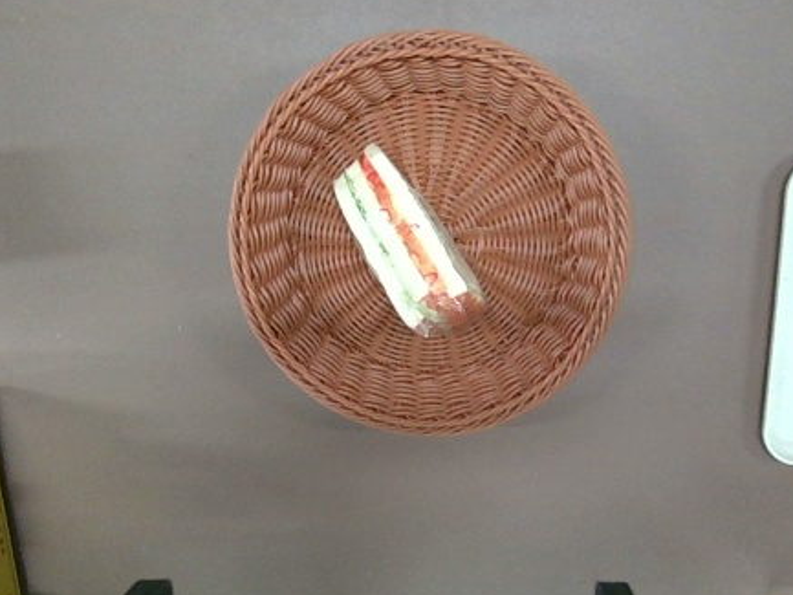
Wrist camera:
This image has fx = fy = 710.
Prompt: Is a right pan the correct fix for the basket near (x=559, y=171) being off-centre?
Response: Yes

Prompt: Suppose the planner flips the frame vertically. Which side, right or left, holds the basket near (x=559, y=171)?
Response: Right

